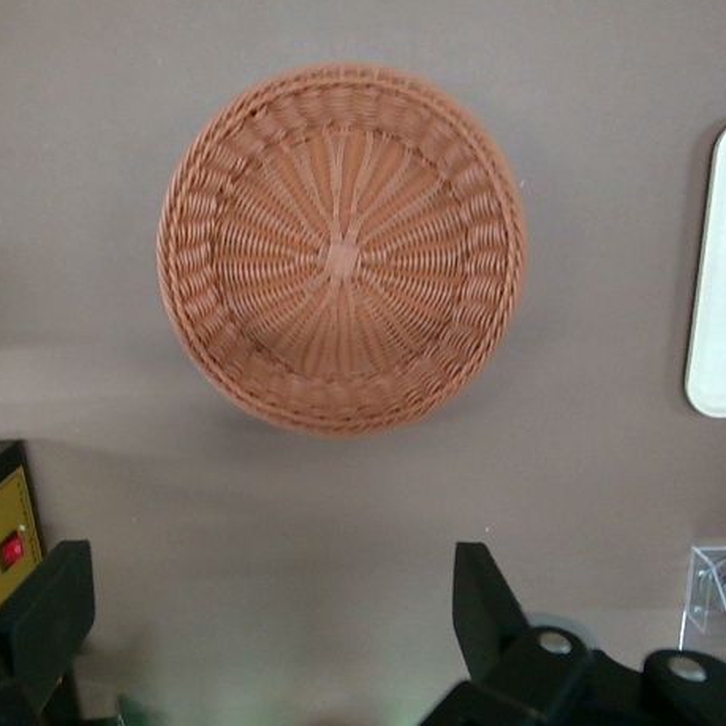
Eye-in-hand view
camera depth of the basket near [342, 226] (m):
0.522
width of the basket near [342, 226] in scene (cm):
28.7
